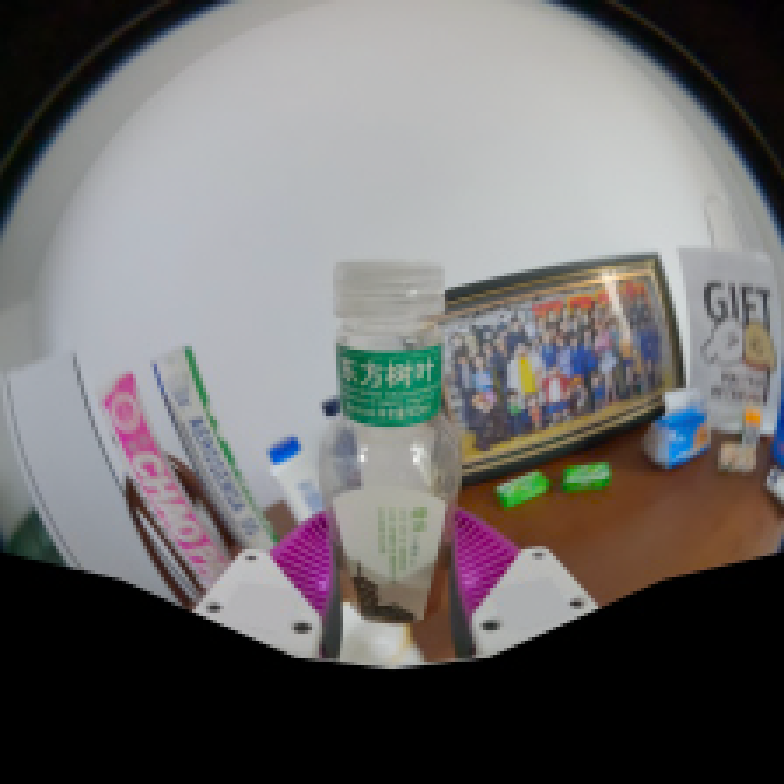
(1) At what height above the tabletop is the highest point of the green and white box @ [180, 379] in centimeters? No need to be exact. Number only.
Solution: 38
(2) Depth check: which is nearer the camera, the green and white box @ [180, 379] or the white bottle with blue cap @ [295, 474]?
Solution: green and white box
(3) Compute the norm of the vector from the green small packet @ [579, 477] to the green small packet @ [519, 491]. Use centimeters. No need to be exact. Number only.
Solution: 10
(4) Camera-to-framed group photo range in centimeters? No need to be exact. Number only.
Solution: 50
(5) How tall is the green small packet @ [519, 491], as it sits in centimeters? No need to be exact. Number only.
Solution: 3
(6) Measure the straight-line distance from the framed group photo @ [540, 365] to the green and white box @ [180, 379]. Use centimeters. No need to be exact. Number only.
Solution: 57
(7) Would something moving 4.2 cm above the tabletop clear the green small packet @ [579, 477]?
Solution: yes
